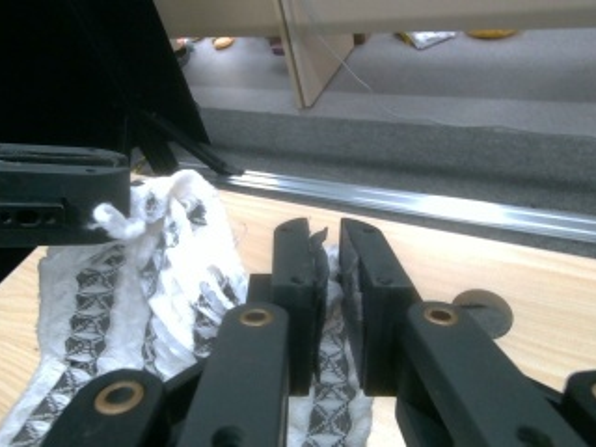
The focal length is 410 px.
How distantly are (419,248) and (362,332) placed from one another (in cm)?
35.3

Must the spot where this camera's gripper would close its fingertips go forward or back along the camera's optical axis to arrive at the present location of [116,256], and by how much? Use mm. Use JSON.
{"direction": "forward", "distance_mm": 40}

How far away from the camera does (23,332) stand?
1.455 feet

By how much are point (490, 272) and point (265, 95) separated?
168.8 centimetres

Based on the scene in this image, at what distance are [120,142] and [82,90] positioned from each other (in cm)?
22.0

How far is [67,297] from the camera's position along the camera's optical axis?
142 mm

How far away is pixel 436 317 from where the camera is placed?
0.228 ft

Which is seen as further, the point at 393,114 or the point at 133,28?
the point at 393,114

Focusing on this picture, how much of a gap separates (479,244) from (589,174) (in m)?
1.10

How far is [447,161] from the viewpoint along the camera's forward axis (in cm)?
139.3

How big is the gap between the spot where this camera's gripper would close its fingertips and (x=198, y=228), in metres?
0.06

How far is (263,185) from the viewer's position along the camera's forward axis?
146.6 cm

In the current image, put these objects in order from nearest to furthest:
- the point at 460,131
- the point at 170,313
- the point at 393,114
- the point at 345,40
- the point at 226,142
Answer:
the point at 170,313 → the point at 460,131 → the point at 393,114 → the point at 226,142 → the point at 345,40

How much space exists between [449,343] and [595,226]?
128.9 cm

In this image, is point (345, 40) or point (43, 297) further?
point (345, 40)

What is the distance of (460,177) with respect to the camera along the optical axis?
1333 millimetres

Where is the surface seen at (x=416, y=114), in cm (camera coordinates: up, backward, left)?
(42.6, -159.2, -46.1)

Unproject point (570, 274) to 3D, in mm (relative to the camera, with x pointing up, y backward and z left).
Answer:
(-45, -362, -241)

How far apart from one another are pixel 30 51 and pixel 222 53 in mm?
1358

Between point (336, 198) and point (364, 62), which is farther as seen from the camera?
point (364, 62)

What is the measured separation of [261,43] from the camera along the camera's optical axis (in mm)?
2302

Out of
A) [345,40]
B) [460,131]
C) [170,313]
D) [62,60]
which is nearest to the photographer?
[170,313]

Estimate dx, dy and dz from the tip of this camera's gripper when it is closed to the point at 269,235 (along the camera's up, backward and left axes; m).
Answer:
(-0.007, -0.356, 0.039)

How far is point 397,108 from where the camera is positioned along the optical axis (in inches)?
64.41

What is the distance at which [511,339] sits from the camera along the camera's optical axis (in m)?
0.34

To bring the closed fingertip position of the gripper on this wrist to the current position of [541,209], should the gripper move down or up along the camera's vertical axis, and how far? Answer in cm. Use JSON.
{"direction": "up", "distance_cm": 4.7}

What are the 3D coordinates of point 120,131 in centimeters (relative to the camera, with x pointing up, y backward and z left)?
(33.0, -142.2, 63.5)
